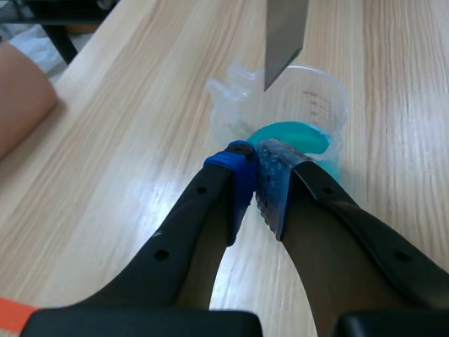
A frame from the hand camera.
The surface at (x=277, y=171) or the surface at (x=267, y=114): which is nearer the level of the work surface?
the surface at (x=267, y=114)
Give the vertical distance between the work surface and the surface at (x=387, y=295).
186 millimetres
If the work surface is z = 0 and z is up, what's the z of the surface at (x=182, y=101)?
0 millimetres
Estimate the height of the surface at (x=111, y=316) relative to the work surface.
209 millimetres
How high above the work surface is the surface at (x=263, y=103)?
64 millimetres
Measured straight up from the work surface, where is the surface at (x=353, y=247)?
182 millimetres
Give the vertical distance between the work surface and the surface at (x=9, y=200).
0 millimetres
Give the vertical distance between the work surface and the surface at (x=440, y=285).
188 millimetres
